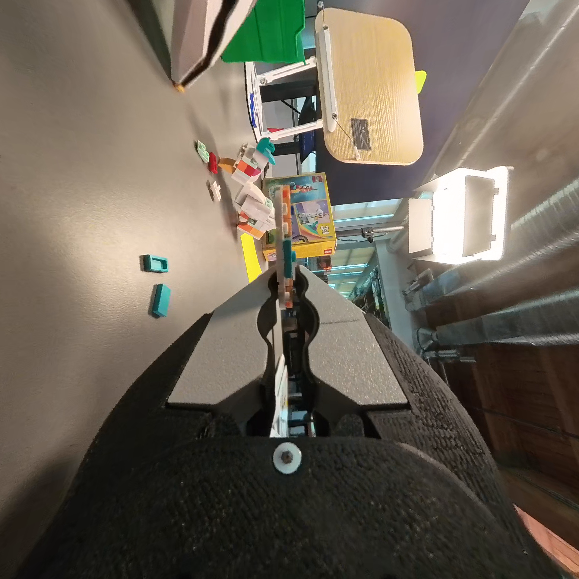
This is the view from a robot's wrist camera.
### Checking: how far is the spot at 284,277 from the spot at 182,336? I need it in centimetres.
about 4.8 cm

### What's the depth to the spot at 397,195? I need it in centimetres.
about 233.1 cm

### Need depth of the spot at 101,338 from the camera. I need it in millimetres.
about 92 mm

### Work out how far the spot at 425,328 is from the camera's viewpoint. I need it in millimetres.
about 4579 mm

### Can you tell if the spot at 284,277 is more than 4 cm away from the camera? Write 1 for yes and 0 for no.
1

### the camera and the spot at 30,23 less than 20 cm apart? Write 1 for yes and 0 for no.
1

